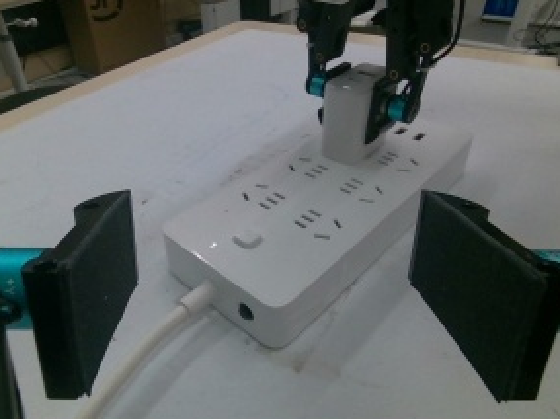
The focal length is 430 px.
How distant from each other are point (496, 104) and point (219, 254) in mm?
343

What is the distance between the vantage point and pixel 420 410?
0.18m

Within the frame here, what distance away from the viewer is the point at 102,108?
42.3 cm

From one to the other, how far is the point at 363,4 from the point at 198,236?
164 mm

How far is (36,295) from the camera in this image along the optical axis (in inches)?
2.64

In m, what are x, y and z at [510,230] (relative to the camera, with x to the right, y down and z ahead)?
(0.139, 0.013, 0.272)

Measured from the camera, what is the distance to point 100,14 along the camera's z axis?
2.27 m

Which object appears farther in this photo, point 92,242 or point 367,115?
point 367,115

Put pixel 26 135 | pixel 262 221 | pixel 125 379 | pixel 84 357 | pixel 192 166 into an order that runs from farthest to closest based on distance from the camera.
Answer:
pixel 26 135 > pixel 192 166 > pixel 262 221 > pixel 125 379 > pixel 84 357

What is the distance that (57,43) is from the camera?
2.37 metres

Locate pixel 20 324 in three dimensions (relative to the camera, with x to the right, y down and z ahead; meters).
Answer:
(-0.048, 0.021, 0.073)

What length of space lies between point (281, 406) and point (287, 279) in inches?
2.11

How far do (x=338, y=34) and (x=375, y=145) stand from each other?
7.4 cm

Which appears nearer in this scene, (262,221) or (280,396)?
(280,396)

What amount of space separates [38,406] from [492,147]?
0.36 metres

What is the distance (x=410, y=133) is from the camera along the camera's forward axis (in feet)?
1.02

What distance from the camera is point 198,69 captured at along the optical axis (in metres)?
0.52

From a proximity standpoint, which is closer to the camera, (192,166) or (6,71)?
(192,166)

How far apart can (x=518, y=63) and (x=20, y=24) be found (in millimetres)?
1792

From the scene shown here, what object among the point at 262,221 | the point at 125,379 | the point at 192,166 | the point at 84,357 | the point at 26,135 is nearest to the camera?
the point at 84,357

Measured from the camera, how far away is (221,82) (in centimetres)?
47.6

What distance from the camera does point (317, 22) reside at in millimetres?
261

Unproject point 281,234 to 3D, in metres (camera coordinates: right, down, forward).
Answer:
(0.000, 0.013, 0.220)
